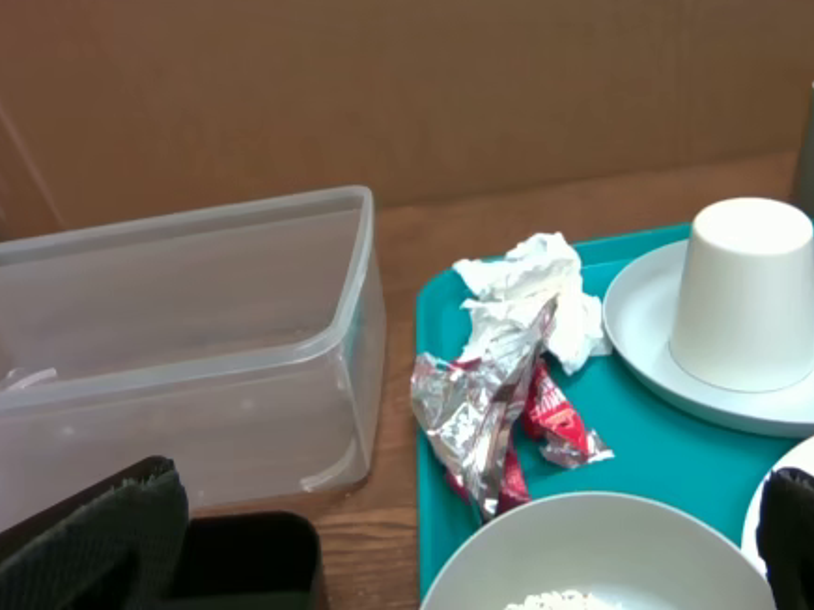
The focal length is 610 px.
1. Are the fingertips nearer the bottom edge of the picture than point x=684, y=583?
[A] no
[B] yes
[A]
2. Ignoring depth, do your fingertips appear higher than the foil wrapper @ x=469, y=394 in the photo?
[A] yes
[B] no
[B]
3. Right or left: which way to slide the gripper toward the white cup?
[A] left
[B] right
[B]
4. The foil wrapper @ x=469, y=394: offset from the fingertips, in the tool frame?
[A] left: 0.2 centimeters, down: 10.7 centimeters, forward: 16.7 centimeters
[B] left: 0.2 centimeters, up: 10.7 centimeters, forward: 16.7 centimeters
[A]
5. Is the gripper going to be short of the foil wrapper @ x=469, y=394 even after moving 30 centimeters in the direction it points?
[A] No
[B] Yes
[A]
